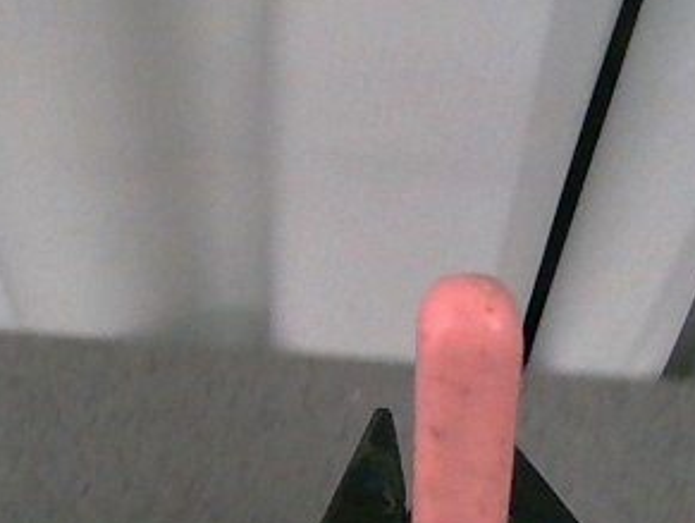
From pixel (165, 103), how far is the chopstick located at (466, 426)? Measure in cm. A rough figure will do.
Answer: 33 centimetres
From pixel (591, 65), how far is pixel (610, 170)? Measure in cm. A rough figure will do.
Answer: 5 centimetres
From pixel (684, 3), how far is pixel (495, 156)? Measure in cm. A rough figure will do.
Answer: 8 centimetres
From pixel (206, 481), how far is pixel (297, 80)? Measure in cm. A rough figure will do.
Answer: 17 centimetres
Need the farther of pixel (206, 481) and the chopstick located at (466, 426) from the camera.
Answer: pixel (206, 481)
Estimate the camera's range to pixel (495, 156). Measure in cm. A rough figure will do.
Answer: 35 centimetres
